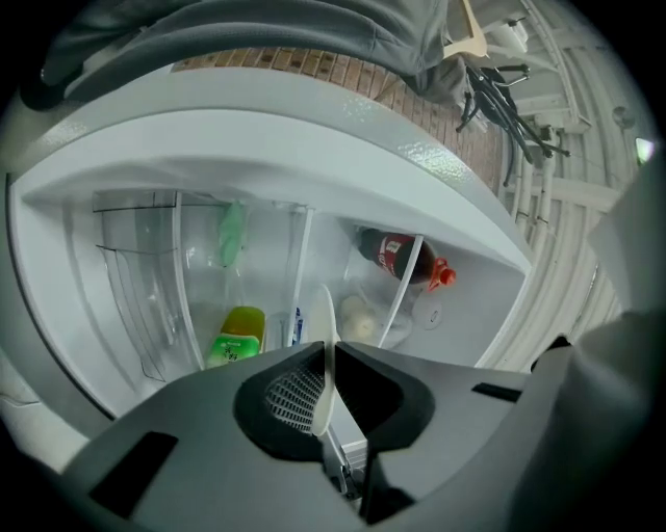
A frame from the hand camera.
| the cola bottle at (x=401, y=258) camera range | 12.0 in. |
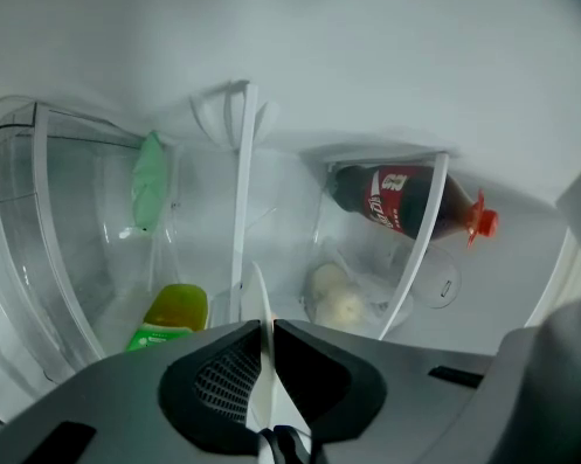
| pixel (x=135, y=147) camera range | 7.7 in. |
